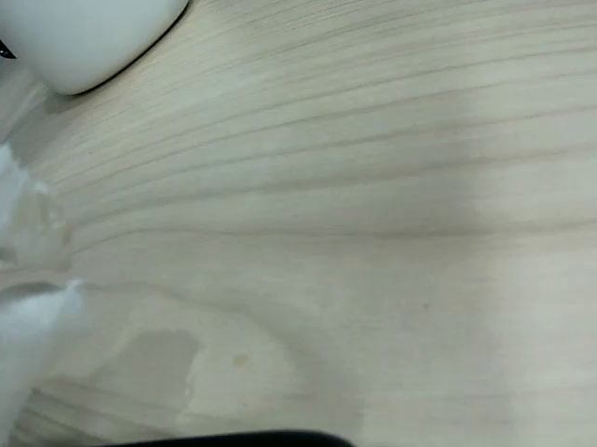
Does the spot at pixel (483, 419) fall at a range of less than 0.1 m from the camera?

yes

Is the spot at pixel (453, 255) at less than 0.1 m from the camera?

yes

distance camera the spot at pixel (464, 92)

It's about 0.095 m away.

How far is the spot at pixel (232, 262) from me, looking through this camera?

The spot at pixel (232, 262) sits about 0.097 m away.

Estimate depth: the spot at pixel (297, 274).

It's roughly 0.088 m from the lens.

